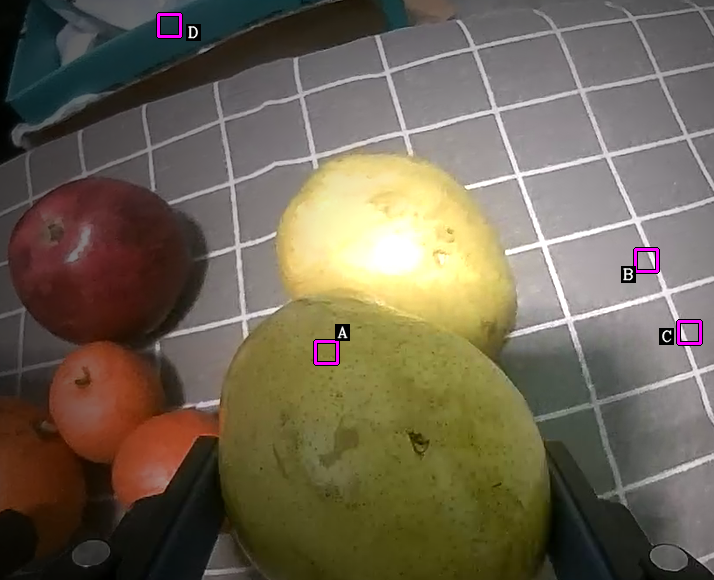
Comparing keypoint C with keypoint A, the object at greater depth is keypoint C.
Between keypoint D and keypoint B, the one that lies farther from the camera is keypoint D.
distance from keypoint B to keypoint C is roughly 1.3 in
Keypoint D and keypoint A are 15.1 in apart.
